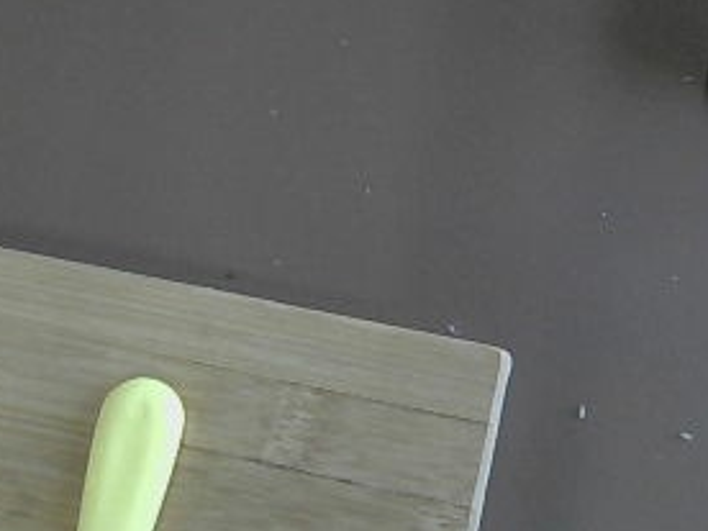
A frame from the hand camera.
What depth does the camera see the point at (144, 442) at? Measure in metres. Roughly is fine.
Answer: Around 0.32 metres
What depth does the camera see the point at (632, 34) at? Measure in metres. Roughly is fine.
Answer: Around 0.33 metres
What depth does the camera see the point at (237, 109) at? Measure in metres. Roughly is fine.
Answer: Around 0.35 metres
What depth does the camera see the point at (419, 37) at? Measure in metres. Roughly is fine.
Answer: Around 0.34 metres
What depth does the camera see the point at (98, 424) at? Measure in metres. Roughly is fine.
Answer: Around 0.32 metres
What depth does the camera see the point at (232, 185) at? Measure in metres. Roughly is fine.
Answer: Around 0.35 metres
